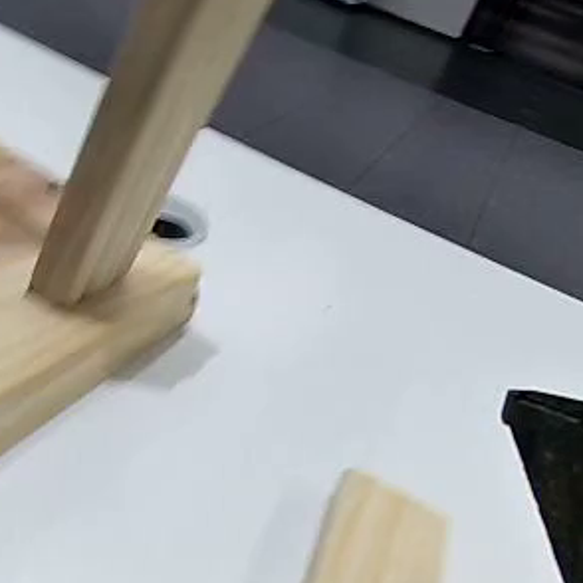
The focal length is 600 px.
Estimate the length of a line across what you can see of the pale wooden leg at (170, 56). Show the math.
Real span ≈ 2.9 cm
Edges: (130, 35), (222, 84)
Span in pixels = √((222 - 130)² + (84 - 35)²) = 104 px
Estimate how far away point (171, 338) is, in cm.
25.5
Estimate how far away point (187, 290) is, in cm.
25.1
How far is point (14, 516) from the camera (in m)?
0.18
